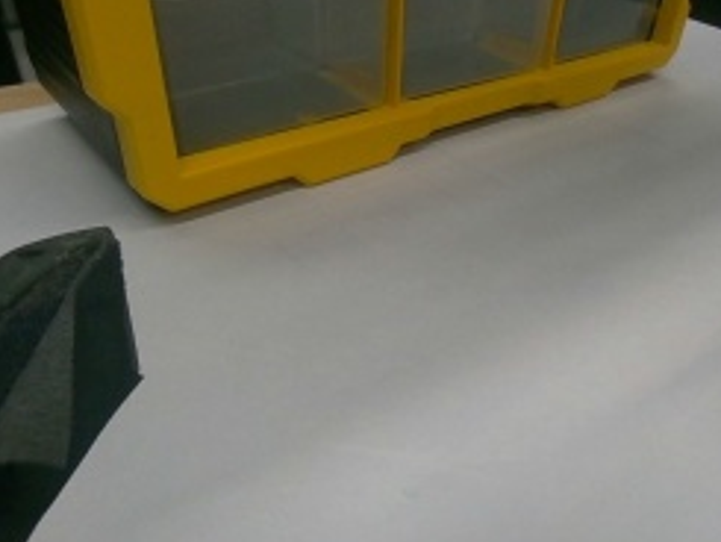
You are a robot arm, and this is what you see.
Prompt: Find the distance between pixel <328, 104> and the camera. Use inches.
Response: 12.5 in, roughly.

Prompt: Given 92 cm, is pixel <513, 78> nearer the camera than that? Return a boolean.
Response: true

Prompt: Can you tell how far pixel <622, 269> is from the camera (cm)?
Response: It's 27.1 cm away.

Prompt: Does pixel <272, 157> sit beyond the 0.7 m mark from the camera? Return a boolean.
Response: false

